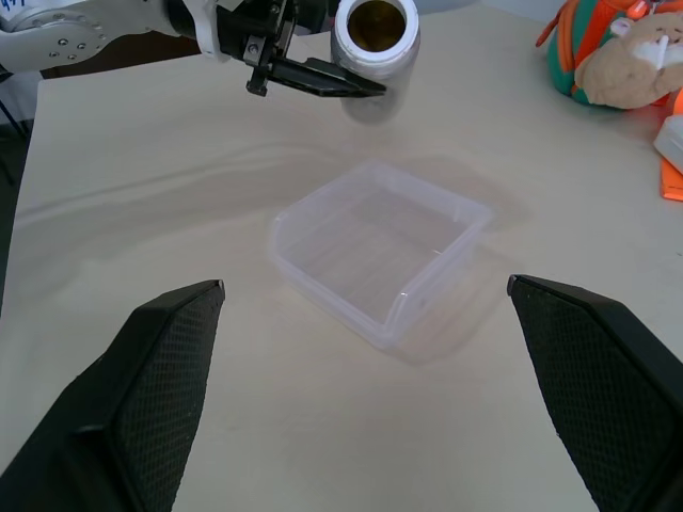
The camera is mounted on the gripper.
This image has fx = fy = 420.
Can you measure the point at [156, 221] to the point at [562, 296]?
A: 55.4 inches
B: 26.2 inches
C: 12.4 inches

C

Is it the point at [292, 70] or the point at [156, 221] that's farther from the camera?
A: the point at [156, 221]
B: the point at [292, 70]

A

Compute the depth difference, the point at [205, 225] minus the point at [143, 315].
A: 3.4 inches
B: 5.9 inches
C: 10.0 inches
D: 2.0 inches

C

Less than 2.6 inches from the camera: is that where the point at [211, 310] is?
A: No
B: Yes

A

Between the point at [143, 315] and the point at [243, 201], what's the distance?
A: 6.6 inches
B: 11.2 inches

B

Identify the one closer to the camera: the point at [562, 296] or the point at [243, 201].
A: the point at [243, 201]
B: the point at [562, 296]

B

